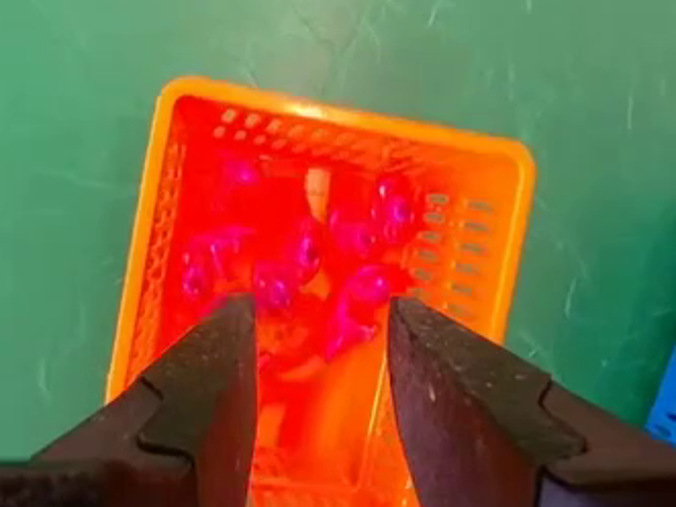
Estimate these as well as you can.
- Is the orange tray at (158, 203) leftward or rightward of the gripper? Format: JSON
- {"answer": "left"}
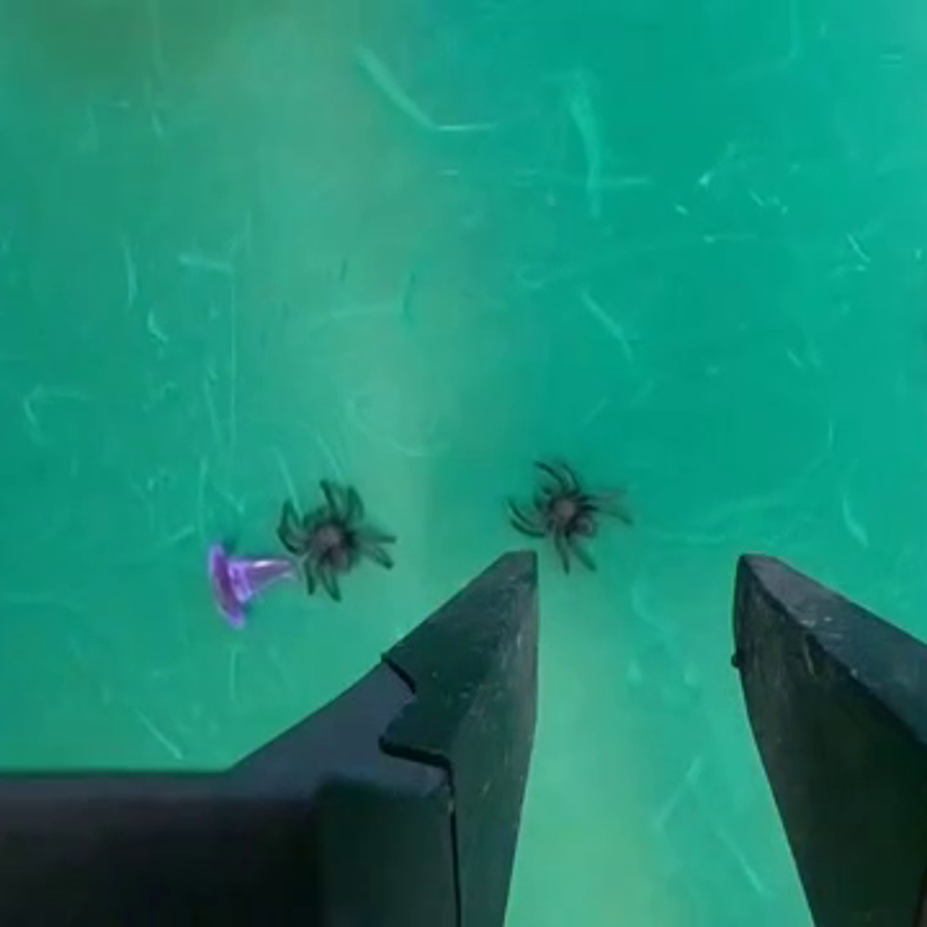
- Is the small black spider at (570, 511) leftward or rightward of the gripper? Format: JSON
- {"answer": "left"}
